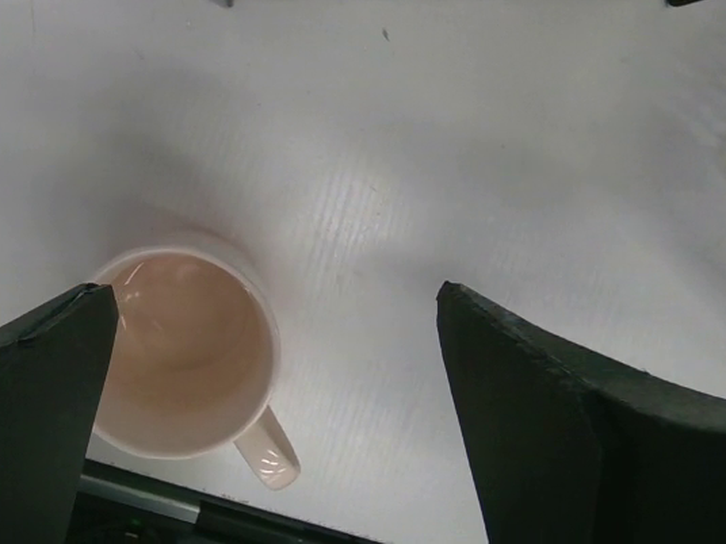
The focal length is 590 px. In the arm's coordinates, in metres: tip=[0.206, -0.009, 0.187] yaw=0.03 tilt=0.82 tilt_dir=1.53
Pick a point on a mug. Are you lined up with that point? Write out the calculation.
Mug: at (194, 364)
Where the gripper would land if lowered straight down: (252, 241)
Gap right in the image ≈ -0.032 m
Gap up in the image ≈ -0.066 m
Image right, in the arm's axes = (cos(yaw), sin(yaw)) = (cos(0.03), sin(0.03)) = (1.000, 0.030)
Image up, in the arm's axes = (-sin(yaw), cos(yaw)) = (-0.030, 1.000)
Move = gap right × image right + gap up × image up = -0.032 × (1.000, 0.030) + (-0.066) × (-0.030, 1.000) = (-0.030, -0.067) m
Goal = tip + move = (0.206, -0.009) + (-0.030, -0.067) = (0.176, -0.076) m
Length of the move = √((-0.030)² + (-0.067)²) = 0.073 m
Lined up (within 0.02 m)? 0.073 ≥ 0.02, so no
